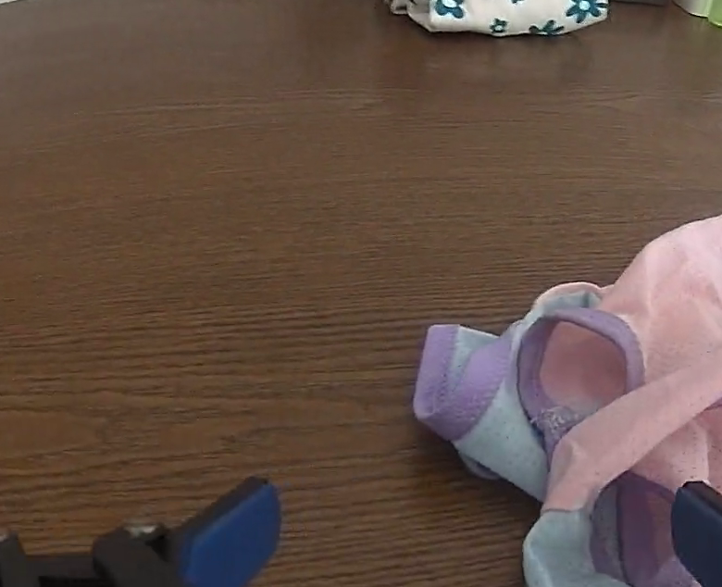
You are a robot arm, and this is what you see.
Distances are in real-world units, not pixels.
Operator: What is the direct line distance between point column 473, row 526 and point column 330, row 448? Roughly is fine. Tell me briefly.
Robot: Somewhere around 5 centimetres.
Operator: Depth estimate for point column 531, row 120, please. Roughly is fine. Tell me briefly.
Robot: Approximately 39 centimetres.
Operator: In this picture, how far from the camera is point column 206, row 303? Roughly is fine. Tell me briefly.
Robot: About 27 centimetres.
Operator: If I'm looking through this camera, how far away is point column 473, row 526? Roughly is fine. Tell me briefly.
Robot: The camera is 20 centimetres from point column 473, row 526.
